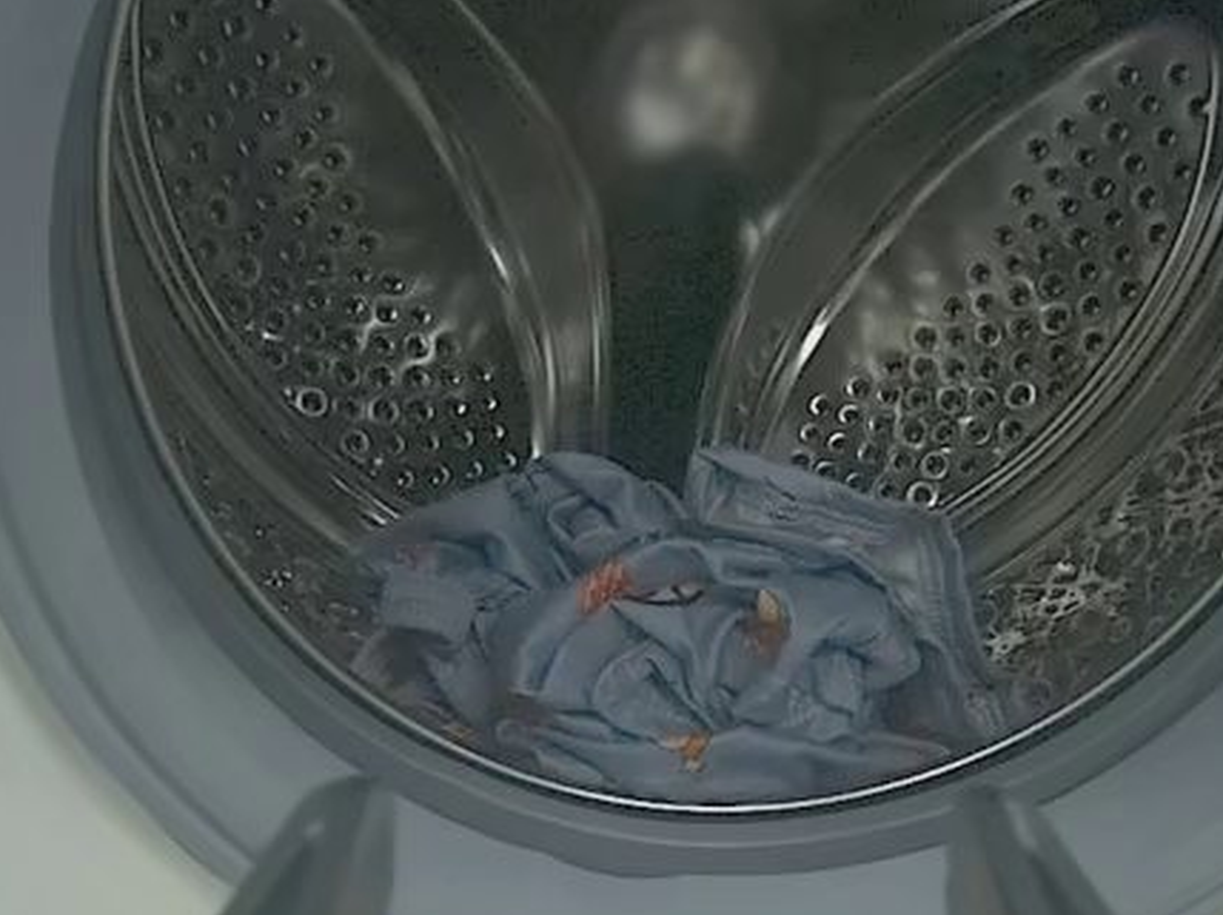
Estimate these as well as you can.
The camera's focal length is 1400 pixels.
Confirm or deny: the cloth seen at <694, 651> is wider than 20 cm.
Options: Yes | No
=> No
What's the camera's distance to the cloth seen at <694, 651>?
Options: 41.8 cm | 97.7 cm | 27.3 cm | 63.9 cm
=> 41.8 cm
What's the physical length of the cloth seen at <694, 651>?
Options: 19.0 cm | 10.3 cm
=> 19.0 cm
